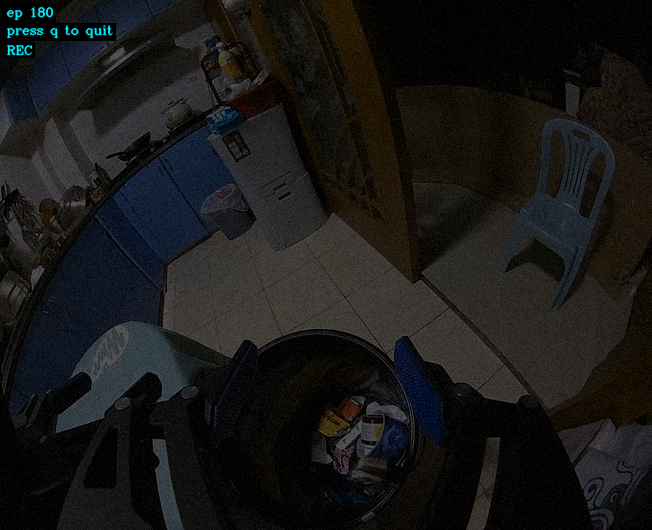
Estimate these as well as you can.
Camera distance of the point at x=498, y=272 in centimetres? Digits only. 80.2
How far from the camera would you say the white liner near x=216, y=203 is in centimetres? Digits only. 141.5
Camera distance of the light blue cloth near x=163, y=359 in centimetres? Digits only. 27.4
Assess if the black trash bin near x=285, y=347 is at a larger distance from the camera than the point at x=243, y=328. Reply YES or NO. NO
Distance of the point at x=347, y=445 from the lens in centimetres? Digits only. 34.3
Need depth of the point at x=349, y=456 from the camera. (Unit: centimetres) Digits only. 32.7
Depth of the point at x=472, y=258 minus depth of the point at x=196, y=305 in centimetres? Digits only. -38.9
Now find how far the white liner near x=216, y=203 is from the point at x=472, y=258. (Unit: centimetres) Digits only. 143.0
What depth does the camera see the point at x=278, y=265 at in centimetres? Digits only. 126.3
